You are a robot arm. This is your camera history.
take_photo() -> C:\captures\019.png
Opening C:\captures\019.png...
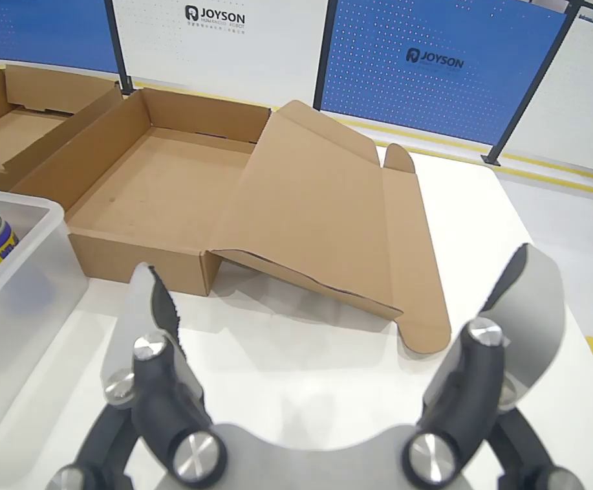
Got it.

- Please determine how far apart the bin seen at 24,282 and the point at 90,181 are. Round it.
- 0.23m
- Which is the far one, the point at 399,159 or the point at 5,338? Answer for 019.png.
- The point at 399,159
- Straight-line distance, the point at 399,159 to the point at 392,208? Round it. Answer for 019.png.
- 0.13m
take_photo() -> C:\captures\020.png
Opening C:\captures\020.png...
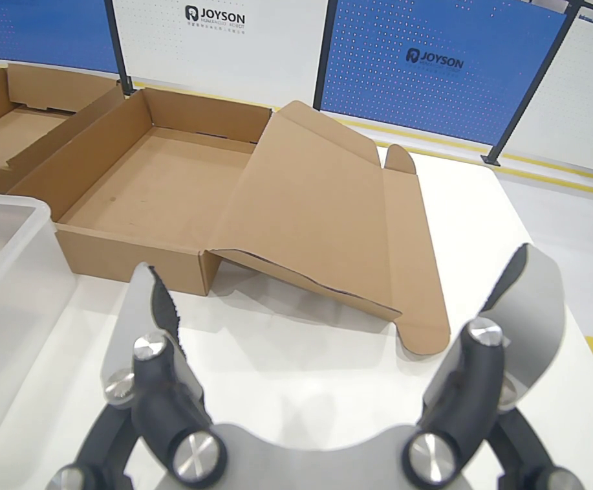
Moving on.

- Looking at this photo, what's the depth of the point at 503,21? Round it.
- 1.78m
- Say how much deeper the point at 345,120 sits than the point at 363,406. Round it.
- 2.17m
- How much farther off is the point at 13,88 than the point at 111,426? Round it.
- 0.44m
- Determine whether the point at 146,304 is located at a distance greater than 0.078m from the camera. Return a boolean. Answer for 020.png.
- True
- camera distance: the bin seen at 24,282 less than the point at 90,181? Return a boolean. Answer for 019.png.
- True
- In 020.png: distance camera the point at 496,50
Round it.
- 1.90m
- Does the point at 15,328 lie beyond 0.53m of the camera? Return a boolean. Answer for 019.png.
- False
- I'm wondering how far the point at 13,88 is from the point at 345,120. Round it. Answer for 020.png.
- 2.22m
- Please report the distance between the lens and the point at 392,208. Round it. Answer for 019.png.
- 0.45m
